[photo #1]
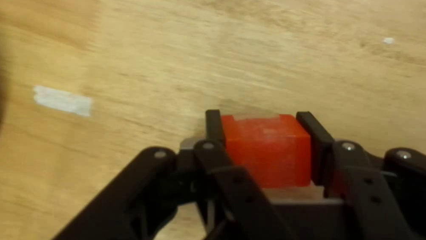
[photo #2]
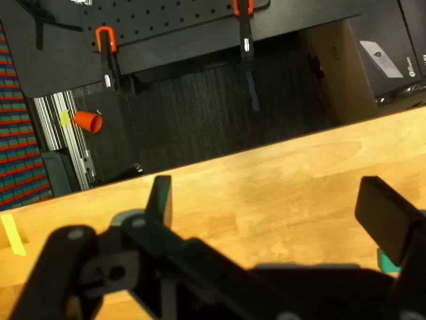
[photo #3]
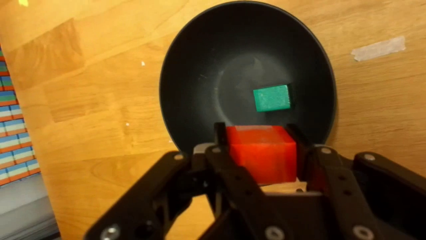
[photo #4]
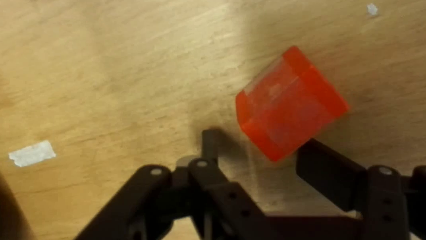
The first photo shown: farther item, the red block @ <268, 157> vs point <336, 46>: point <336, 46>
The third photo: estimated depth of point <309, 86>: 9.4 inches
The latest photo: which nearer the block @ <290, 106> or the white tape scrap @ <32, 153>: the block
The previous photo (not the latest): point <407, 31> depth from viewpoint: 8.3 inches
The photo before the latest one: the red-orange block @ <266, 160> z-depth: 5.3 inches
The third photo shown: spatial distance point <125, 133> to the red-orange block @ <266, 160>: 12.0 inches
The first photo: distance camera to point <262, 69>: 7.5 inches
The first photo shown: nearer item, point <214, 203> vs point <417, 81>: point <214, 203>
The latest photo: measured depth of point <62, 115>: 7.4 inches
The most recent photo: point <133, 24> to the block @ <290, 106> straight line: 3.9 inches
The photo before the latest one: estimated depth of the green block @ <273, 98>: 10.0 inches
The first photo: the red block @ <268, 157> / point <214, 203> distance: 1.9 inches
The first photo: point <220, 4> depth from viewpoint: 7.5 inches
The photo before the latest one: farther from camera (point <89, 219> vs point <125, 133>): point <89, 219>
